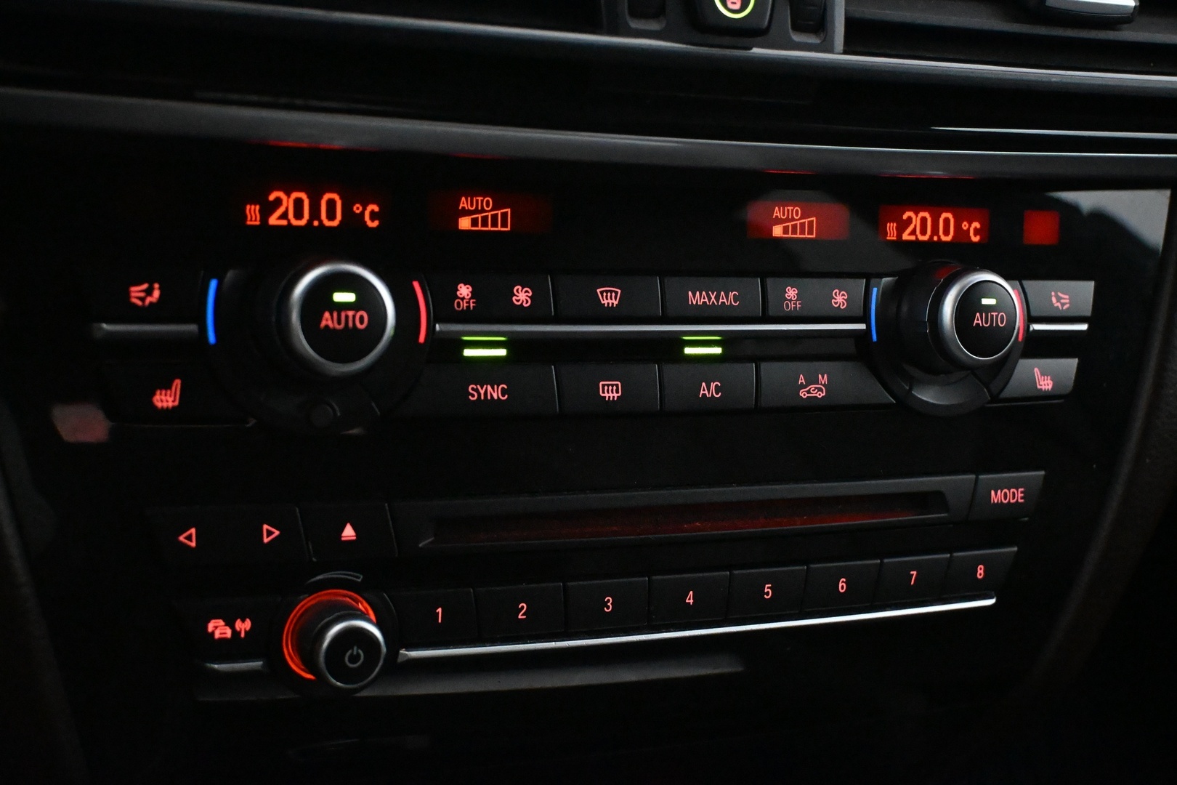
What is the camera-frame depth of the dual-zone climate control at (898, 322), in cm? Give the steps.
Edges: (210, 348), (1025, 348)
Actual span across the line of sight ≈ 16.7 cm
Span in pixels = 1025 − 210 = 815 px
Focal length ≈ 1760 px
Depth = focal length × actual span ÷ span in pixels = 1760 × 16.7 ÷ 815 = 36.1 cm
